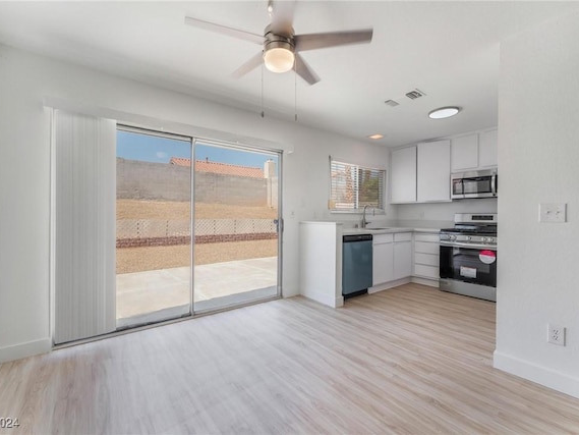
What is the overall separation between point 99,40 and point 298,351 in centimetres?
295

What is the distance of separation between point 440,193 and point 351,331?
10.2ft

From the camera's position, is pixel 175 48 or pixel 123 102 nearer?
pixel 175 48

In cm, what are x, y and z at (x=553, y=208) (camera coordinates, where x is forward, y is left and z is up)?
(180, -177, 6)

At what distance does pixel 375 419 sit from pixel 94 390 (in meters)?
1.79

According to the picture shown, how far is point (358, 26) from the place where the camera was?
1.87m

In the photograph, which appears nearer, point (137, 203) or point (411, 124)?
point (137, 203)

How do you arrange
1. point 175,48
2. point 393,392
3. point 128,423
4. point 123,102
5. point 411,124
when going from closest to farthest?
point 128,423 → point 393,392 → point 175,48 → point 123,102 → point 411,124

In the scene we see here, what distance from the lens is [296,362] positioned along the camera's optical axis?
6.92 ft

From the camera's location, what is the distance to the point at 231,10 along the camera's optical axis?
173 cm

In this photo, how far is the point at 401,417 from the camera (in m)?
1.53

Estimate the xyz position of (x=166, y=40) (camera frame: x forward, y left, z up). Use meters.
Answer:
(2.02, 0.94, 1.36)

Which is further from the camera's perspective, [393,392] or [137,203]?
[137,203]

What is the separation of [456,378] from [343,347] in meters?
0.84

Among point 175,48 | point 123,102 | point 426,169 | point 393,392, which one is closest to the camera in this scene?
point 393,392

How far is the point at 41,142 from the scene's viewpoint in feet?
7.27

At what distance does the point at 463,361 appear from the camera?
2131 millimetres

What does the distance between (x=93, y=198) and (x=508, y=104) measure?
3.52 m

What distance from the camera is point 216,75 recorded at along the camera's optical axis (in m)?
2.55

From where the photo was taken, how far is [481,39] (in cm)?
199

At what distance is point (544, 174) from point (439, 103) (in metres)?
1.68

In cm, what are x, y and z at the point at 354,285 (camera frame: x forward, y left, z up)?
(369, -90, -95)

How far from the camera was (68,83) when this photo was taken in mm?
2326
